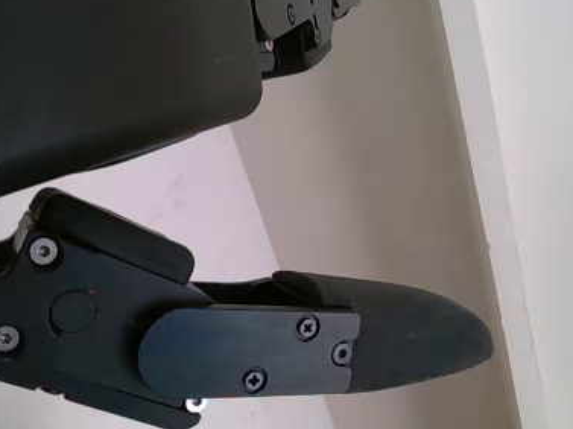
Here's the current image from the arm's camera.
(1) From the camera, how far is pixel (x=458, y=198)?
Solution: Around 55.8 centimetres.
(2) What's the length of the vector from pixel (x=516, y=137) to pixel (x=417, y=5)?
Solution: I'd say 13.9 centimetres.
